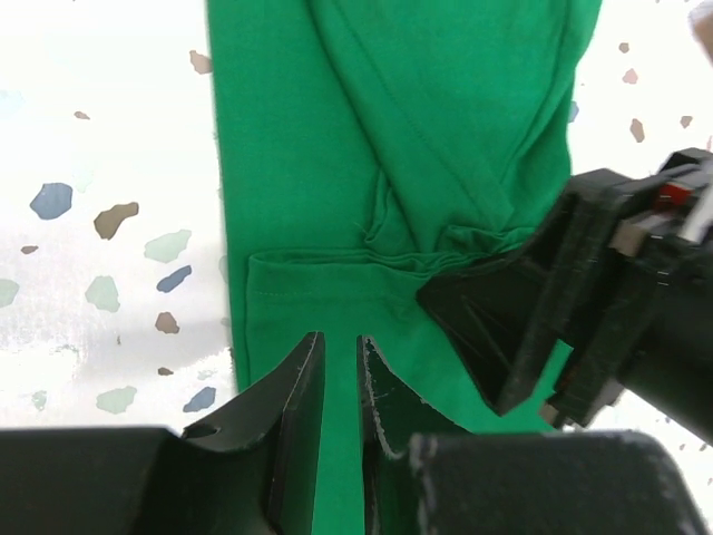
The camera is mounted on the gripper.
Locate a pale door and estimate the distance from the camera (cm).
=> pale door not visible
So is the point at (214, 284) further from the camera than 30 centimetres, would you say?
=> nope
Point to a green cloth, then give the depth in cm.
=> (446, 134), 23 centimetres
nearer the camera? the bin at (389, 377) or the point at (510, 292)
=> bin not found
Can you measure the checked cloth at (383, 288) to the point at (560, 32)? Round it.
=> not in the image
